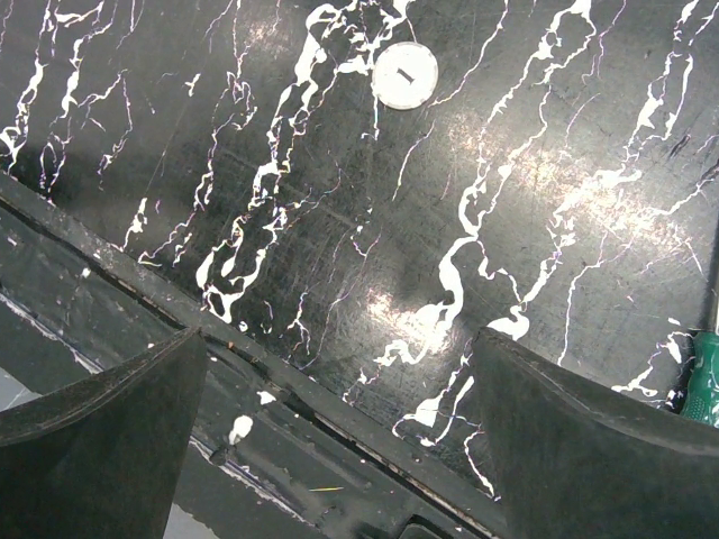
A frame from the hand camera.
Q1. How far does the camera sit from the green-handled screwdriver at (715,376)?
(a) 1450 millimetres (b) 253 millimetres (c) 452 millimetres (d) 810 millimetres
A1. (b)

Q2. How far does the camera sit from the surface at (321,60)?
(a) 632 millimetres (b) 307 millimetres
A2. (b)

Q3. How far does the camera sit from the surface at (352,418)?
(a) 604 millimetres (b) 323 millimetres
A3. (b)

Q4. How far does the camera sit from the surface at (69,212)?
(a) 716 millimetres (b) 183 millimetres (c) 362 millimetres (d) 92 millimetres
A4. (c)

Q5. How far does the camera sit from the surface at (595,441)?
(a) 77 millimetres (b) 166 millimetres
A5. (a)

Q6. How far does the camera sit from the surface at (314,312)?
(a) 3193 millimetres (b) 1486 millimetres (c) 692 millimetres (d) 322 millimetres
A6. (d)

